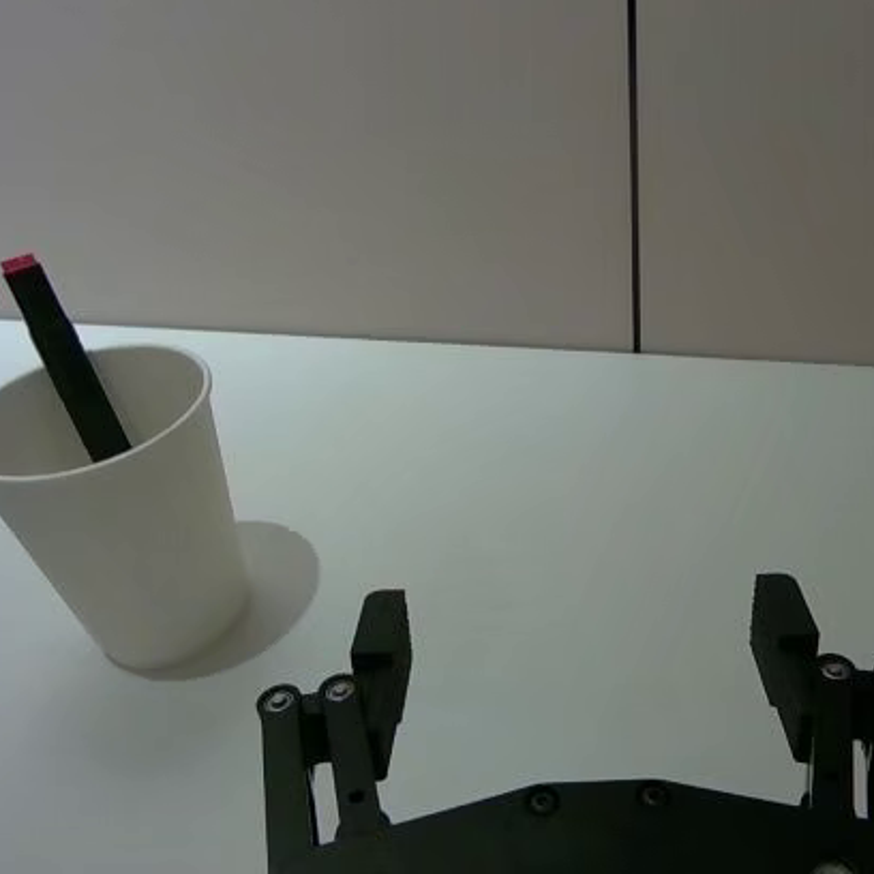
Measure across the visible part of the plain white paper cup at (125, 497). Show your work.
Actual size ≈ 7.8 cm
Opposite edges: (40, 566), (213, 426)
Size in the image = sqrt((213 - 40)^2 + (566 - 426)^2) = 223 px
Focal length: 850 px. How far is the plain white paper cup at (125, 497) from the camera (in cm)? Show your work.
Depth = focal length * actual size / size in the image = 850 * 7.8 / 223 = 29.7 cm
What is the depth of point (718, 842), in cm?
10.3
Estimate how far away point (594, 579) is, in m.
0.38
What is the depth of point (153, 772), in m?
0.31
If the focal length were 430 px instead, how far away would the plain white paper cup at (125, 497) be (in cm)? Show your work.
Depth = focal length * actual size / size in the image = 430 * 7.8 / 223 = 15.0 cm
